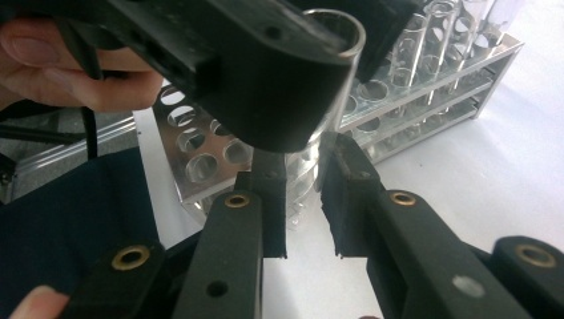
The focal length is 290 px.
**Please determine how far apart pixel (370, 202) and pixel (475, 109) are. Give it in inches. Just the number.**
8.6

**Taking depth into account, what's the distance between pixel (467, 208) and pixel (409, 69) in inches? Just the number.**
4.3

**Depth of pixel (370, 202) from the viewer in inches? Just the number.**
3.1

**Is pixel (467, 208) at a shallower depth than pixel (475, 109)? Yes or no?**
yes

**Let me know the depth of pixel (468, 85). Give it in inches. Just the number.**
8.5

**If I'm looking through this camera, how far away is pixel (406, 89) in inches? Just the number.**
7.1

